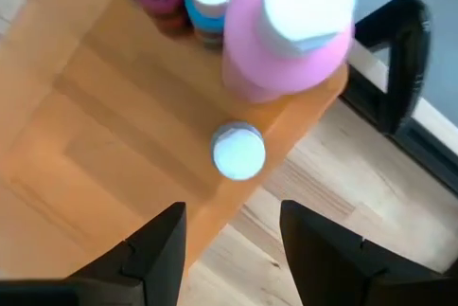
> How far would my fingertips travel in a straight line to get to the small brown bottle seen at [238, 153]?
The small brown bottle seen at [238, 153] sits 6.0 cm from the gripper's fingertips.
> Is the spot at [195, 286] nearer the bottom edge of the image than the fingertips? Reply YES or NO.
YES.
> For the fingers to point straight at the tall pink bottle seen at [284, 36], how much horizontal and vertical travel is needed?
The lateral and vertical move bringing the gripper in line with the tall pink bottle seen at [284, 36] is 1.2 cm right and 5.8 cm up.
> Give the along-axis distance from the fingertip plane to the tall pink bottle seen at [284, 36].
Only counting the approach direction, the tall pink bottle seen at [284, 36] is forward of the fingertip plane by 0.6 cm.
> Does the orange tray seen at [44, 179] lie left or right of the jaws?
Relative to my fingers, the orange tray is on my left.
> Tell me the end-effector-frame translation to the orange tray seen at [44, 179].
The fingertips will meet the orange tray seen at [44, 179] after a gripper-frame move of 15.7 cm left, 5.6 cm down and 15.1 cm forward.
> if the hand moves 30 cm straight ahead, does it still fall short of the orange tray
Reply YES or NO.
NO.
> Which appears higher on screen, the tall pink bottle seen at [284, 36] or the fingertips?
In the image, the tall pink bottle seen at [284, 36] appears higher than the fingertips.
